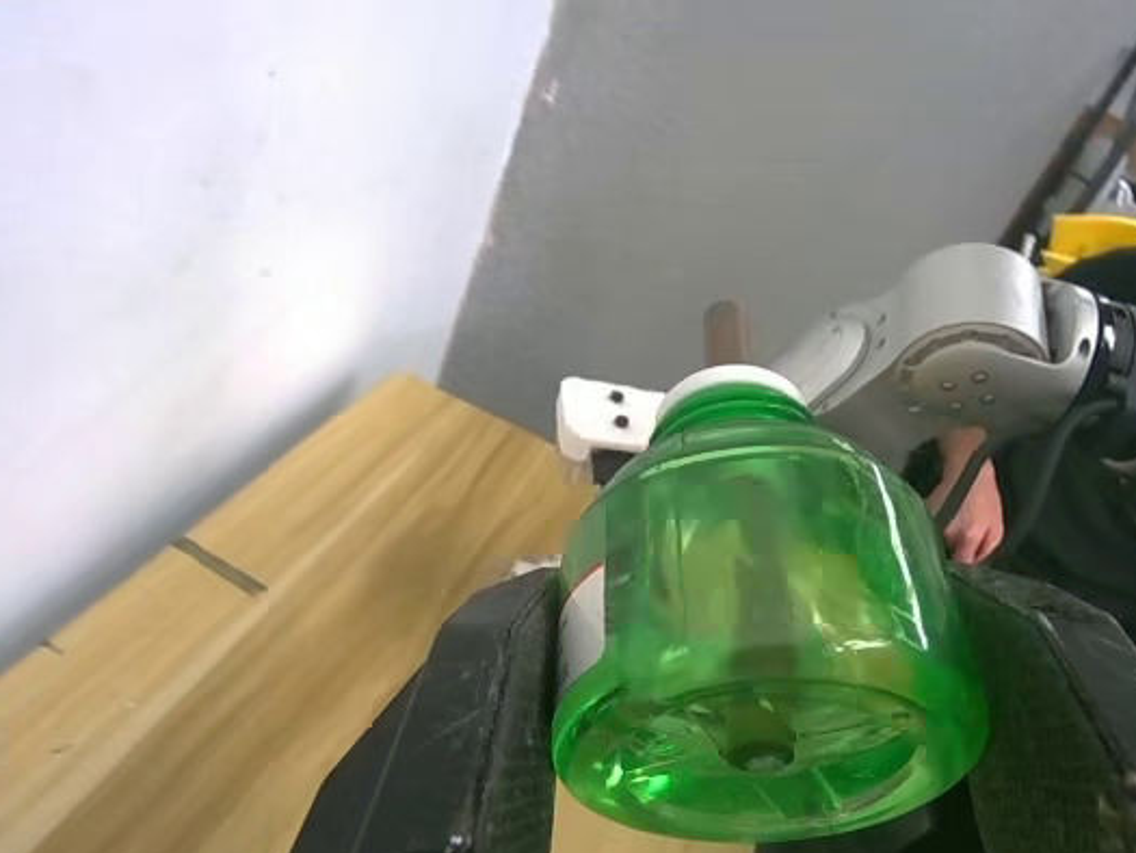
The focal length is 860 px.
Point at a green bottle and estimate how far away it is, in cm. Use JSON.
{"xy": [767, 683], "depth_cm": 7.1}
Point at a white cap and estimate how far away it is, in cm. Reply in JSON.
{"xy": [723, 373], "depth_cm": 11.1}
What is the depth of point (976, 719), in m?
0.080
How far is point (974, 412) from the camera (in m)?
0.304
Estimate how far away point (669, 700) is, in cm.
7.3
